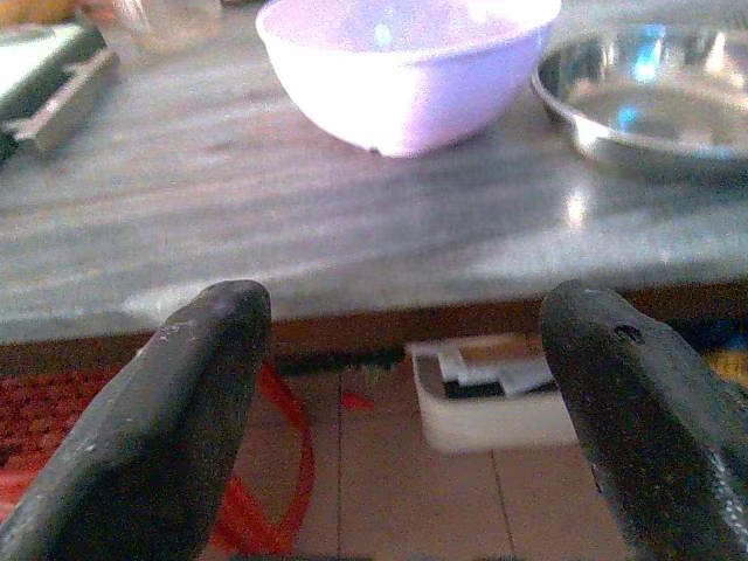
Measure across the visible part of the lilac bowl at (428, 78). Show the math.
True size ≈ 10.9 cm
Edges: (277, 78), (526, 78)
Size in pixels = 526 - 277 = 249 px
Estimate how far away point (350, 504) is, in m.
0.806
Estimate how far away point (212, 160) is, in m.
0.249
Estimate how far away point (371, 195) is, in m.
0.215
